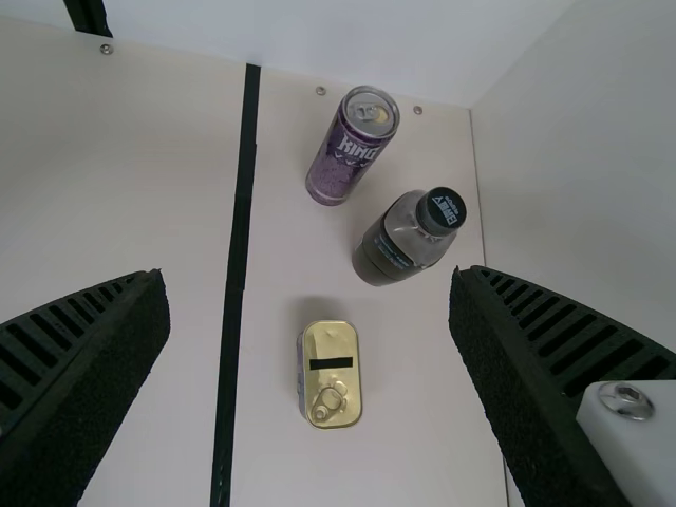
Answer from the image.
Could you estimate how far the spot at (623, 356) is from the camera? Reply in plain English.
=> 75 millimeters from the camera.
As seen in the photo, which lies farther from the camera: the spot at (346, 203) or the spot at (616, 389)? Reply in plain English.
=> The spot at (346, 203).
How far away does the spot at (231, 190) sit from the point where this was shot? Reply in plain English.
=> Close to 471 millimeters.
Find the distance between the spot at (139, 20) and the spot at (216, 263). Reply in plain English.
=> Approximately 290 millimeters.
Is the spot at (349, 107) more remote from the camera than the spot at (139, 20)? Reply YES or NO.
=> NO.
